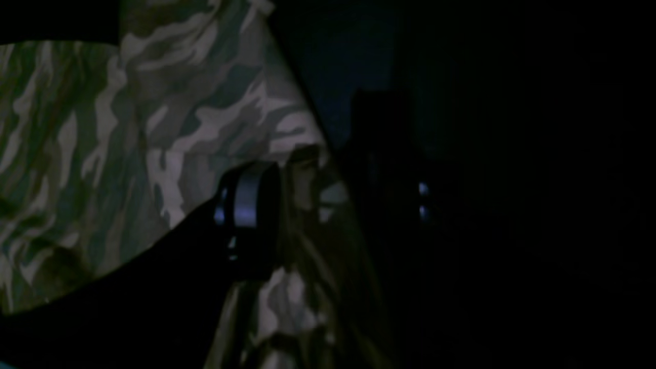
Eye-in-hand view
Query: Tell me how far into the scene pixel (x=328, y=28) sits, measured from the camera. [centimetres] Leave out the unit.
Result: 20.4
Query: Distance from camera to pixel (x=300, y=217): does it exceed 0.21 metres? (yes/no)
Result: no
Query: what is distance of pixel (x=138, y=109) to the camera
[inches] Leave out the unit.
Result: 7.4
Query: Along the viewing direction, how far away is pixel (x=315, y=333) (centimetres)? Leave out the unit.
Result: 16.0
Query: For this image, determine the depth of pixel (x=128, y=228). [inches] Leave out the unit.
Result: 7.5
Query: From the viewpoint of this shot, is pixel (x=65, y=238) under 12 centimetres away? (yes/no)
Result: no
